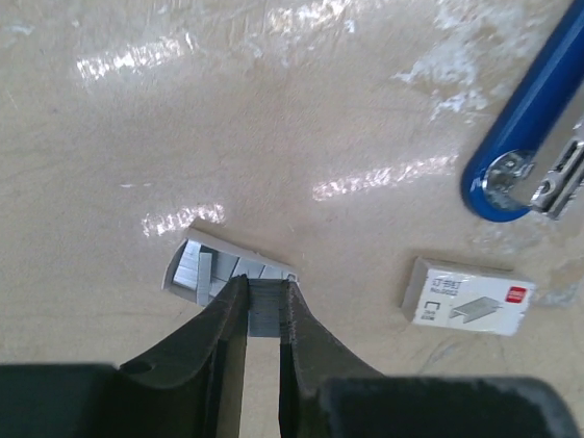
Prompt: From where the camera is, is the spot at pixel 289,317 the more distant one compared to the spot at pixel 447,117? True or false?
Response: False

Prompt: Work out how far the spot at pixel 464,222 is from the camera's viewpoint. In cm, please. Leave out the unit.
Response: 19.8

Prompt: Find the depth of the spot at pixel 70,353. In cm, please. Leave out the unit.
Response: 21.6

Prompt: Guess how far the spot at pixel 19,25 is from the lens. In cm, please. Leave out the unit.
Response: 16.2

Prompt: Looking at this photo, what's the depth of the spot at pixel 531,151 (cm)? Leave out the unit.
Response: 17.6

Prompt: Would you say the spot at pixel 460,323 lies more than 14 cm from where the camera is? True or false?
Response: True

